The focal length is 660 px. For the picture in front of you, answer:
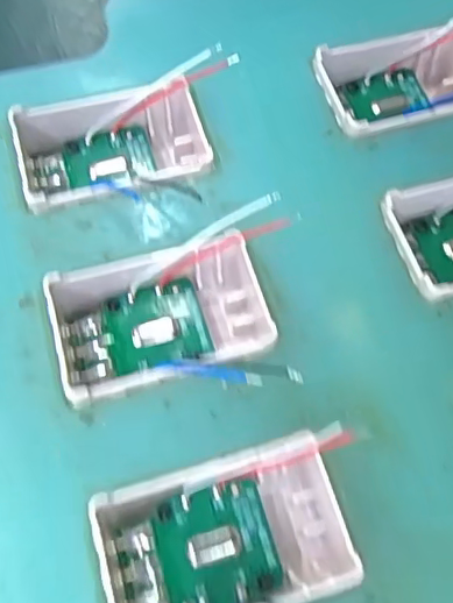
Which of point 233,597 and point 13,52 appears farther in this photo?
point 13,52

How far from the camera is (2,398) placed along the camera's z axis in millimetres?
93

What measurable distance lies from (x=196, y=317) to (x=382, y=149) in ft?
0.14

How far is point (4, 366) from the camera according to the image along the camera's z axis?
0.310ft

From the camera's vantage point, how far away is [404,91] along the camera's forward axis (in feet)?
0.41

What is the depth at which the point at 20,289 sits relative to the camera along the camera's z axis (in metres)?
0.10

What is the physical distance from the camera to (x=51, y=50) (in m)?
0.29

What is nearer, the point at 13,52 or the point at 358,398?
the point at 358,398

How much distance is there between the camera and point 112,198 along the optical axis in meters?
0.11

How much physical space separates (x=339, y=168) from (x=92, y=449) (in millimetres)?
60

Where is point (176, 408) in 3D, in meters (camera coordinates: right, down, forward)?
(-0.007, 0.015, 0.093)

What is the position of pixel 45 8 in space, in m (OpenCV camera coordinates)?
(-0.077, -0.125, 0.271)

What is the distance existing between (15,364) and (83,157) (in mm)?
42

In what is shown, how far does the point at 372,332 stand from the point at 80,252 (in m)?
0.05

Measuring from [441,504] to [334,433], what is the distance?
17 mm

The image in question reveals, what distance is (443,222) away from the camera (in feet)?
0.38

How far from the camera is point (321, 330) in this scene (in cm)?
9.9

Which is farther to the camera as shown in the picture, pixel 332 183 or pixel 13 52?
pixel 13 52

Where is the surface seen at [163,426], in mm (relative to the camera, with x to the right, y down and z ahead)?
(-9, 17, 92)

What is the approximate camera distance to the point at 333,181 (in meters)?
0.11

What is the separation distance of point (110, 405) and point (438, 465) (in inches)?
1.81
